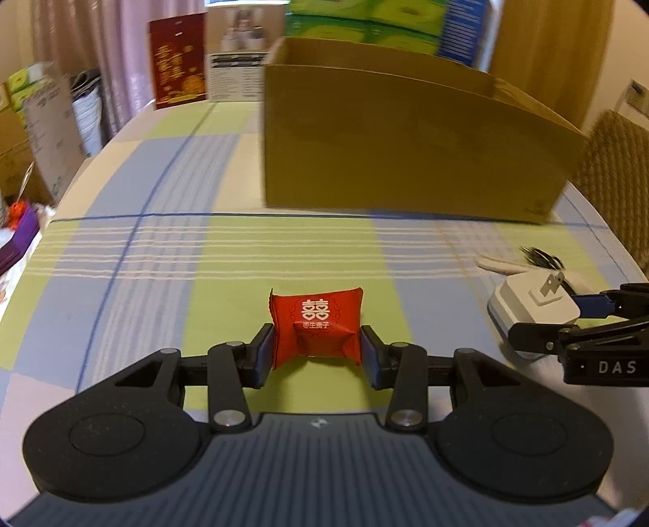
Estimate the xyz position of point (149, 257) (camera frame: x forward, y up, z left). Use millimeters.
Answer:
(212, 0, 135)

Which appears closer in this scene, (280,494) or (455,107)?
(280,494)

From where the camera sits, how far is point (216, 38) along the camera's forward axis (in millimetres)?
365

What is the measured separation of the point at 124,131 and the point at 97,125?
1013 mm

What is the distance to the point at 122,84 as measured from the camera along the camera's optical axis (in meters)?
0.998

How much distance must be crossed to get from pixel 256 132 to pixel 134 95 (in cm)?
120.0

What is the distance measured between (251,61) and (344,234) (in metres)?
0.357

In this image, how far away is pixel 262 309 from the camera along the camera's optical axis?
0.194m

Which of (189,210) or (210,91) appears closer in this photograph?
(189,210)

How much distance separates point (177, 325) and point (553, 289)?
0.260 metres

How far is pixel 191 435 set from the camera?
5.1 cm

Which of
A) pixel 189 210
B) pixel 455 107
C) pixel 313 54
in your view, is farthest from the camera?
pixel 313 54

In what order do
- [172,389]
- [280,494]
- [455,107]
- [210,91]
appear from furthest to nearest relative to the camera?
1. [210,91]
2. [455,107]
3. [172,389]
4. [280,494]

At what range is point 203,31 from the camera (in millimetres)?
355

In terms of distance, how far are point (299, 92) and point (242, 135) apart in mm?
202

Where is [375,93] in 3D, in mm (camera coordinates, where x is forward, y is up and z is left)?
(189, 116, -39)

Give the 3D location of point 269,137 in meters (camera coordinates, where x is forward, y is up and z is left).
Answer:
(0.212, 0.090, 0.039)

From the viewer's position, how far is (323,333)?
142 millimetres

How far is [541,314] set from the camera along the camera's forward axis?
0.157 meters

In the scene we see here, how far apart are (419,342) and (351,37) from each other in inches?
17.93

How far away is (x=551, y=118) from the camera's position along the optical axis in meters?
0.253

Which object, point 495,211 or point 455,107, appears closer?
point 455,107

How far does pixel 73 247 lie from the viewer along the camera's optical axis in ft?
0.677
